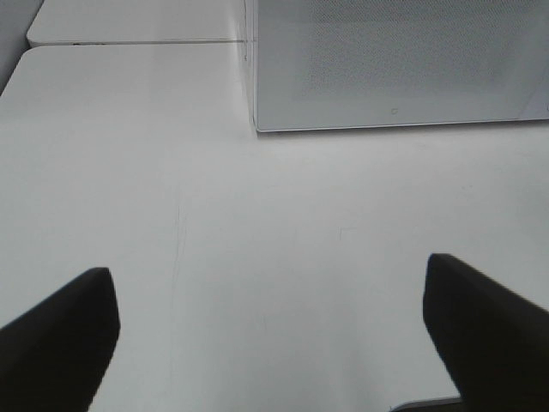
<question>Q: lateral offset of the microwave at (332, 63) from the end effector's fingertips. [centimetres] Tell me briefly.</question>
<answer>7.2 cm right or so.</answer>
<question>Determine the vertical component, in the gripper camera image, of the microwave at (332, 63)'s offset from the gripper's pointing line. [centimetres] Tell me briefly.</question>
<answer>Jog 3.3 cm up.</answer>
